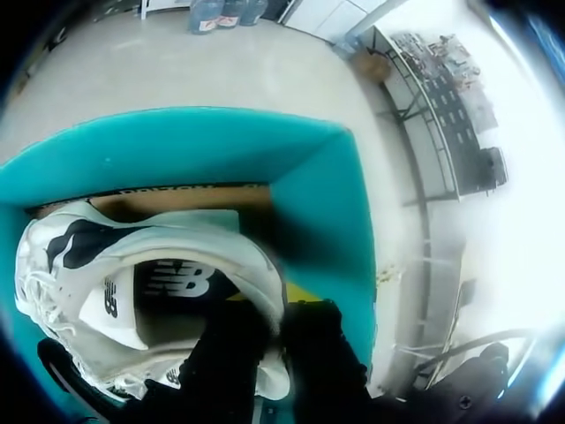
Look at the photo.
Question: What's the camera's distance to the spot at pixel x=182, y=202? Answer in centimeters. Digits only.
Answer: 19.9

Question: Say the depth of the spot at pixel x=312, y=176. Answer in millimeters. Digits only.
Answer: 160

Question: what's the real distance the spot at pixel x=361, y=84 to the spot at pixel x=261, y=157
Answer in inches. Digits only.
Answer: 98.9

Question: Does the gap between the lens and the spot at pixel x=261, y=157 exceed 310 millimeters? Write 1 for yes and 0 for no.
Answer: 0

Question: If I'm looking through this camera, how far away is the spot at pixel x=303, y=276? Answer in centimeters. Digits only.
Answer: 19.8

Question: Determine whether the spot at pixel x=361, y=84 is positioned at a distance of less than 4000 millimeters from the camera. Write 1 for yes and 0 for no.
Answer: 1

